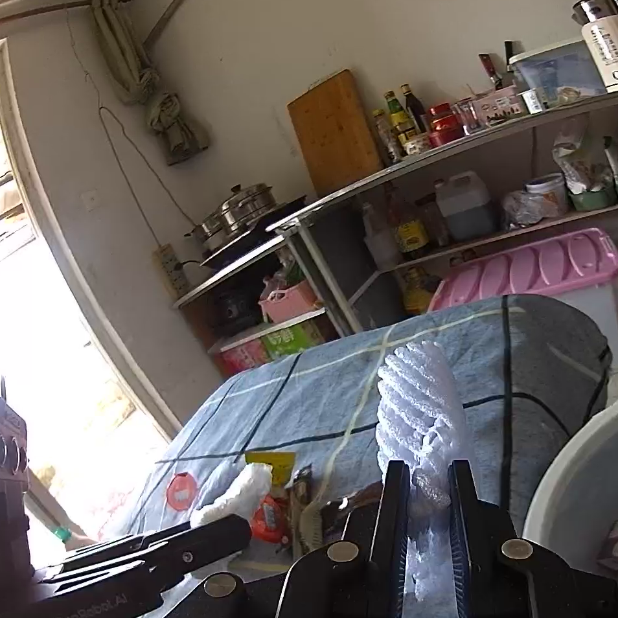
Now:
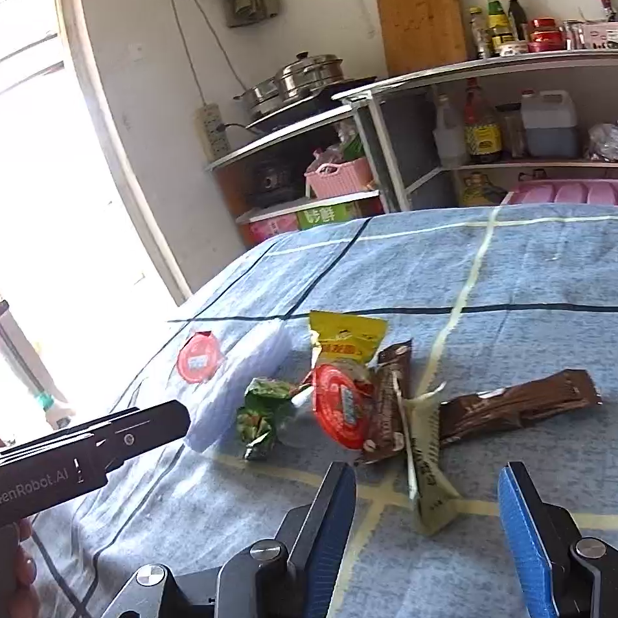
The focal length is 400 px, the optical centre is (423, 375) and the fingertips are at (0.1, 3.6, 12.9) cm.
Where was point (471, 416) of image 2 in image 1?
[341, 513]
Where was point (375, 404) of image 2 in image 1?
[289, 512]
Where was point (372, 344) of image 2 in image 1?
[286, 471]
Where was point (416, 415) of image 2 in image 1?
[303, 517]
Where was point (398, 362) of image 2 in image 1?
[304, 481]
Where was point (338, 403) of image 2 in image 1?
[261, 515]
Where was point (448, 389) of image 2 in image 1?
[332, 495]
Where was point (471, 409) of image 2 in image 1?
[341, 507]
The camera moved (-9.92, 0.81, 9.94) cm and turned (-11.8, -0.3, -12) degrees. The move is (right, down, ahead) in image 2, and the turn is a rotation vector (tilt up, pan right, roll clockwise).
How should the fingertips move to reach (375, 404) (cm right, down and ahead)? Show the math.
In image 1: (289, 512)
Lens distortion: too large to triangulate
Depth by eye ≈ 22.1 cm
Right of the camera = (x - centre x) × depth / focal length = (375 - 423) × 22.1 / 400 = -2.7 cm
Down from the camera = (y - centre y) × depth / focal length = (404 - 375) × 22.1 / 400 = 1.6 cm
From the fingertips = (right, down, depth) - fingertips = (-2.7, 1.6, 22.1) - (0.1, 3.6, 12.9) = (-2.8, -2.0, 9.2) cm
Between the fingers? no
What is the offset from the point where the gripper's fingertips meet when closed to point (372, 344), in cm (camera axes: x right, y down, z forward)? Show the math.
In image 1: (286, 471)
Lens distortion: too large to triangulate
Depth by eye ≈ 25.6 cm
Right of the camera = (x - centre x) × depth / focal length = (372 - 423) × 25.6 / 400 = -3.3 cm
Down from the camera = (y - centre y) × depth / focal length = (344 - 375) × 25.6 / 400 = -2.0 cm
From the fingertips = (right, down, depth) - fingertips = (-3.3, -2.0, 25.6) - (0.1, 3.6, 12.9) = (-3.4, -5.6, 12.7) cm
Between the fingers? no
